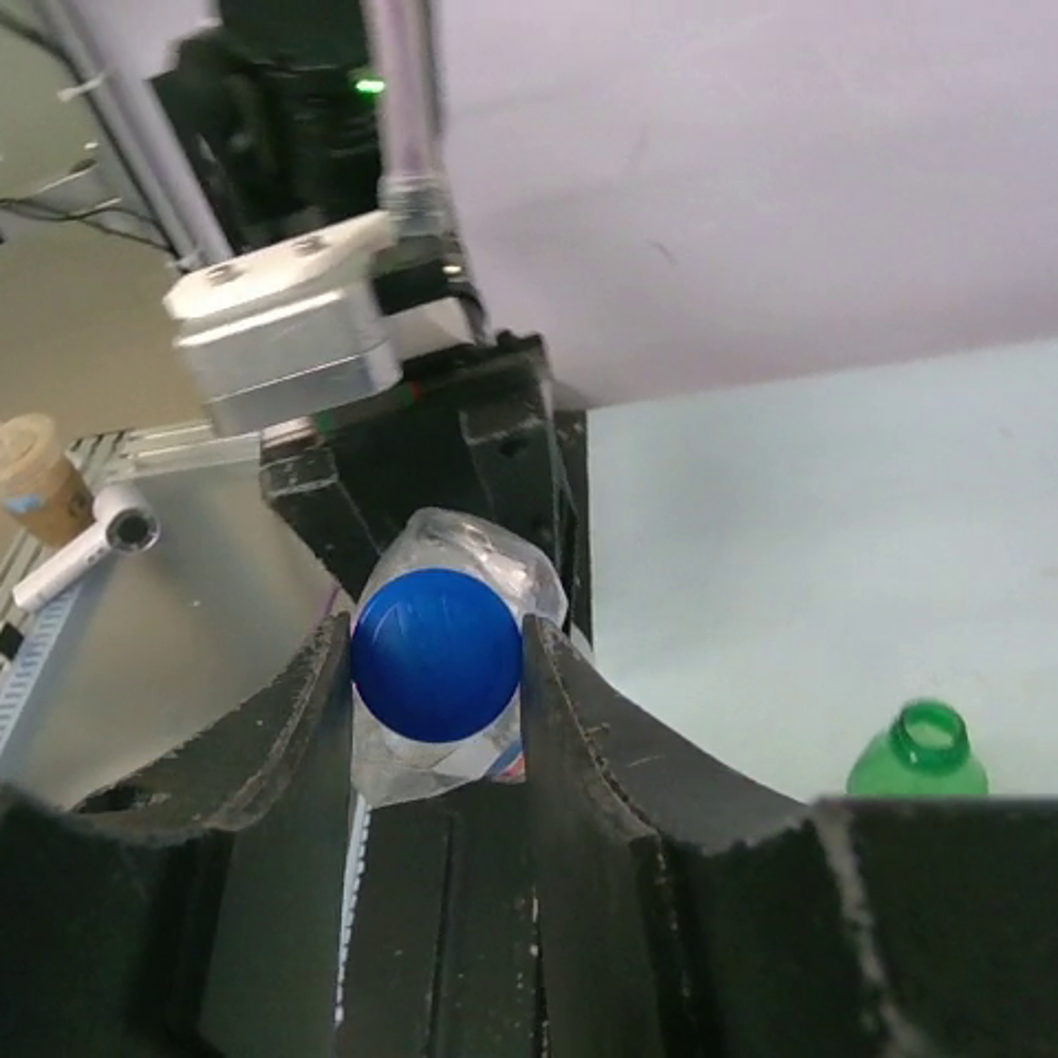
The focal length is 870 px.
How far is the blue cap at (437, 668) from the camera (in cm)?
14.7
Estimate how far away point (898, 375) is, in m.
0.740
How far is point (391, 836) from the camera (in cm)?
57.5
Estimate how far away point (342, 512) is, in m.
0.240
